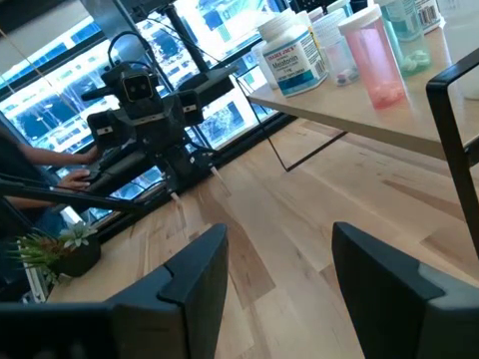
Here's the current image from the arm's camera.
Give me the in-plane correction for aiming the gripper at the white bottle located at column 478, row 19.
Right: 96 mm and up: 74 mm.
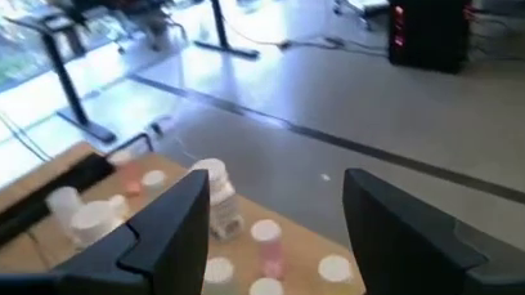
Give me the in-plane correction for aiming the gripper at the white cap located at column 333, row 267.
Right: 62 mm and down: 180 mm.
